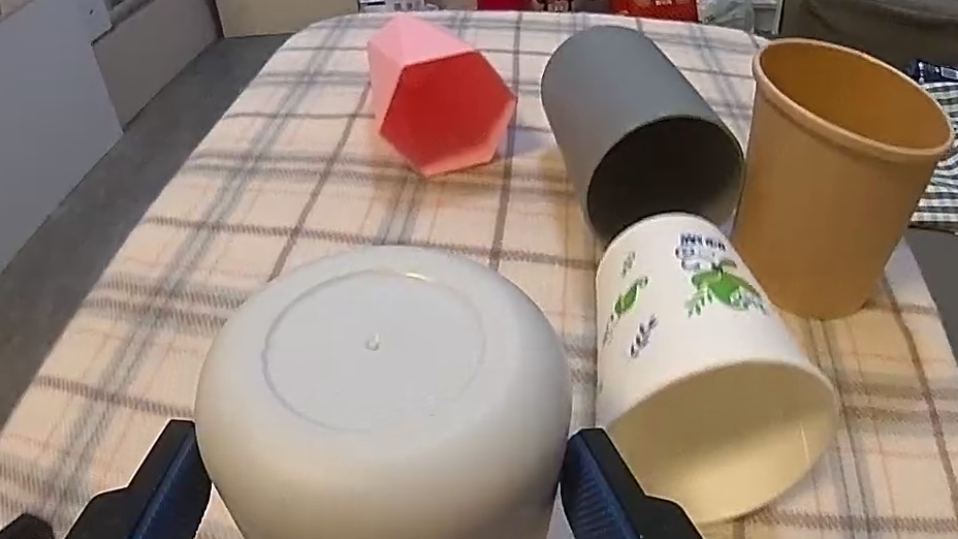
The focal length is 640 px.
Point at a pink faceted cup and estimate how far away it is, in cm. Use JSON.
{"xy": [441, 102], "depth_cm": 29.5}
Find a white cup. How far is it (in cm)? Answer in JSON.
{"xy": [389, 464], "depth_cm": 9.1}
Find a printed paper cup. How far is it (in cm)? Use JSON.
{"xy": [709, 376], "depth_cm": 13.5}
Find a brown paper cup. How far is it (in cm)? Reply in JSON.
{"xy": [838, 185], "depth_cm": 17.8}
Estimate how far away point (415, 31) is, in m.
0.319
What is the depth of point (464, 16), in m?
0.474
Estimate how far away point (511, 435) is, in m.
0.095
